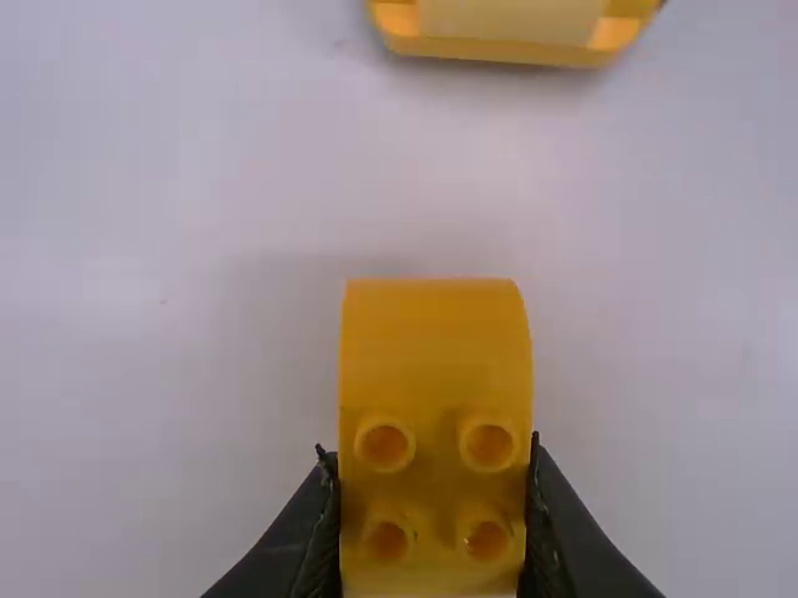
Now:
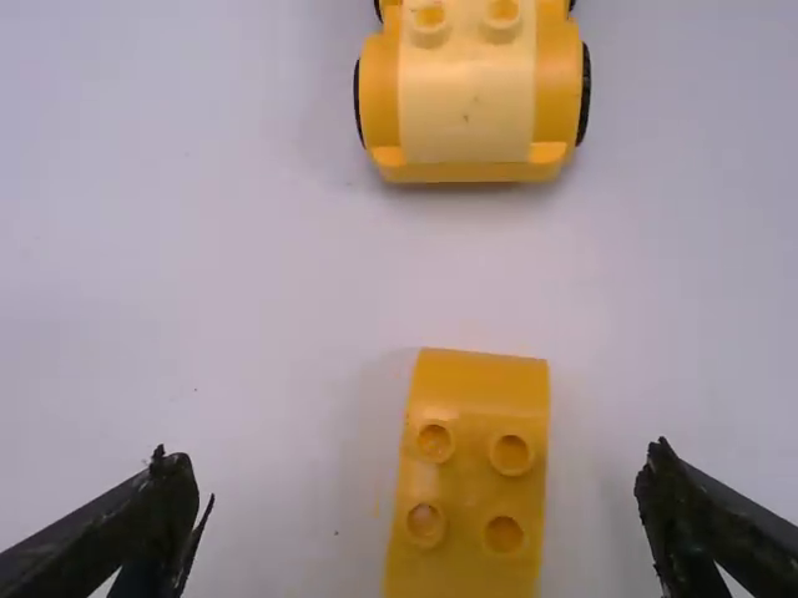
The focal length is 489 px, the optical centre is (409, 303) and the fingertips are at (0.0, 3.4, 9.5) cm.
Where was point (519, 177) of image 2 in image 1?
[566, 61]
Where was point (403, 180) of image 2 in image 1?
[410, 52]
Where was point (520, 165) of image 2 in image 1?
[574, 49]
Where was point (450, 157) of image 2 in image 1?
[481, 31]
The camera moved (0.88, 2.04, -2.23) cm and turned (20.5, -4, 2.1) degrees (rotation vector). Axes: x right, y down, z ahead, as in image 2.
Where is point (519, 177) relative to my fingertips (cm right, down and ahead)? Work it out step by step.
In image 1: (566, 61)
Lens distortion: small
With the camera's turn undone = (566, 61) rotated by (-20.5, 4, -2.1) degrees = (581, 245)
Disparity in y = 245 - 177 = 68 px
Pixels from centre = 245 - 303 = -58 px
Depth = (focal length * move down - pixels from centre * move ahead) / disparity = (489 * 2.04 - (-58) * (-2.23)) / 68 = (997.56 - 129.34) / 68 = 868.22 / 68 = 12.8 cm
Right of the camera = (x - centre x) * depth / focal length = (519 - 409) * 12.8 / 489 = 2.9 cm
Down from the camera = (y - centre y) * depth / focal length = (177 - 303) * 12.8 / 489 = -3.3 cm
From the fingertips = (right, down, depth) - fingertips = (2.9, -3.3, 12.8) - (0.0, 3.4, 9.5) = (2.9, -6.7, 3.3) cm
Would the fingertips close on that exact spot? no
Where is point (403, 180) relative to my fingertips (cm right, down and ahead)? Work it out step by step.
In image 1: (410, 52)
Lens distortion: small
With the camera's turn undone = (410, 52) rotated by (-20.5, 4, -2.1) degrees = (437, 245)
Disparity in y = 245 - 180 = 65 px
Pixels from centre = 245 - 303 = -58 px
Depth = (focal length * move down - pixels from centre * move ahead) / disparity = (489 * 2.04 - (-58) * (-2.23)) / 65 = (997.56 - 129.34) / 65 = 868.22 / 65 = 13.4 cm
Right of the camera = (x - centre x) * depth / focal length = (403 - 409) * 13.4 / 489 = -0.2 cm
Down from the camera = (y - centre y) * depth / focal length = (180 - 303) * 13.4 / 489 = -3.4 cm
From the fingertips = (right, down, depth) - fingertips = (-0.2, -3.4, 13.4) - (0.0, 3.4, 9.5) = (-0.2, -6.8, 3.9) cm
Would the fingertips close on that exact spot? no
